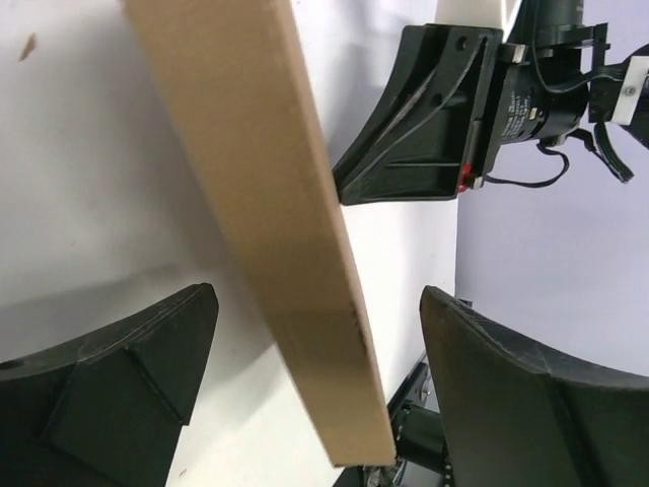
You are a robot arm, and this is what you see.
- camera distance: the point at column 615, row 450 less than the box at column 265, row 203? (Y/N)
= Y.
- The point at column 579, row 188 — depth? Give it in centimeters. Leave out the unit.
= 55.8
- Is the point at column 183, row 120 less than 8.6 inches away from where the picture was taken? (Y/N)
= Y.
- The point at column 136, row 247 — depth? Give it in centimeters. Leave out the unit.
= 16.5
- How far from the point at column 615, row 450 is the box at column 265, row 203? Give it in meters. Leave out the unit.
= 0.088
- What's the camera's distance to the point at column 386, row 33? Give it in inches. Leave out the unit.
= 13.5
